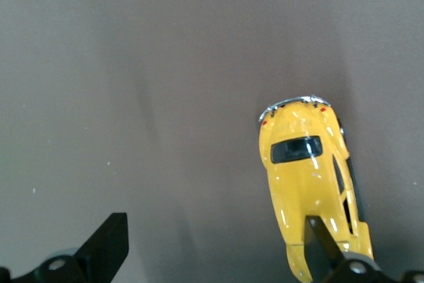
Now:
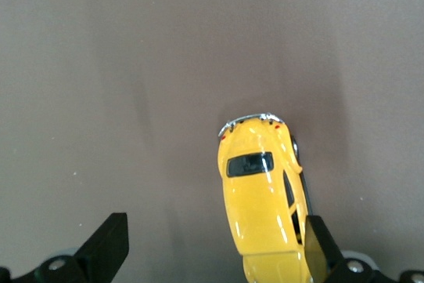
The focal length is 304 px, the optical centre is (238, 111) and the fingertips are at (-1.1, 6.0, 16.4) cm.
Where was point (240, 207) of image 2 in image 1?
[286, 195]
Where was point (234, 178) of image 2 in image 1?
[278, 164]
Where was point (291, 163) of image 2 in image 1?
[339, 148]
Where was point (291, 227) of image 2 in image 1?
[342, 216]
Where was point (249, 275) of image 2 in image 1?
[293, 266]
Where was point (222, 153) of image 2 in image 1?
[264, 139]
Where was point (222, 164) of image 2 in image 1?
[264, 150]
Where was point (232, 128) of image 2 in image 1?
[273, 112]
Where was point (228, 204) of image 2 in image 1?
[273, 191]
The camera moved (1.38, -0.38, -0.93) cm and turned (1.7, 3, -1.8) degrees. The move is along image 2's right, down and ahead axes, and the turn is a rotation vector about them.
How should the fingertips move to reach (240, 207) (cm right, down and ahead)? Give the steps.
Match in image 1: (286, 195)
Lens distortion: small
With the camera's turn undone = (286, 195) rotated by (-1.7, -3, 1.8) degrees = (267, 205)
Shift in x = 267 − 240 = 27 px
Pixels from centre = 267 − 238 = 29 px
Depth = (focal length × move right − pixels from centre × move ahead) ÷ shift = (304 × 1.38 − 29 × (-0.93)) ÷ 27 = (419.52 − (-26.97)) ÷ 27 = 446.49 ÷ 27 = 16.5 cm
Right of the camera = (x − centre x) × depth ÷ focal length = (240 − 238) × 16.5 ÷ 304 = 0.1 cm
Down from the camera = (y − centre y) × depth ÷ focal length = (207 − 111) × 16.5 ÷ 304 = 5.2 cm
From the fingertips = (right, down, depth) − fingertips = (0.1, 5.2, 16.5) − (-1.1, 6.0, 16.4) = (1.2, -0.8, 0.1) cm
Between the fingers? yes
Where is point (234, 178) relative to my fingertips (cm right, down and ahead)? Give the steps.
Match in image 1: (278, 164)
Lens distortion: small
With the camera's turn undone = (278, 164) rotated by (-1.7, -3, 1.8) degrees = (260, 174)
Shift in x = 260 − 234 = 26 px
Pixels from centre = 260 − 238 = 22 px
Depth = (focal length × move right − pixels from centre × move ahead) ÷ shift = (304 × 1.38 − 22 × (-0.93)) ÷ 26 = (419.52 − (-20.46)) ÷ 26 = 439.98 ÷ 26 = 16.9 cm
Right of the camera = (x − centre x) × depth ÷ focal length = (234 − 238) × 16.9 ÷ 304 = -0.2 cm
Down from the camera = (y − centre y) × depth ÷ focal length = (178 − 111) × 16.9 ÷ 304 = 3.7 cm
From the fingertips = (right, down, depth) − fingertips = (-0.2, 3.7, 16.9) − (-1.1, 6.0, 16.4) = (0.9, -2.3, 0.5) cm
Between the fingers? no
